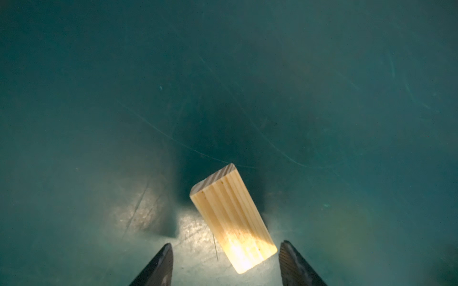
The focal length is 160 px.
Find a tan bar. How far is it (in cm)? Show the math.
Position in the image: (231, 215)
Opposite edges: (212, 233), (255, 206)
Span in the image = sqrt((255 - 212)**2 + (233 - 206)**2) = 51 px
Physical span ~ 2.8 cm
Distance = focal length * physical span / span in the image = 160 * 2.8 / 51 = 8.8 cm
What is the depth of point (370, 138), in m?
0.107
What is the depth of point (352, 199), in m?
0.116
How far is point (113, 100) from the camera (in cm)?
8.4
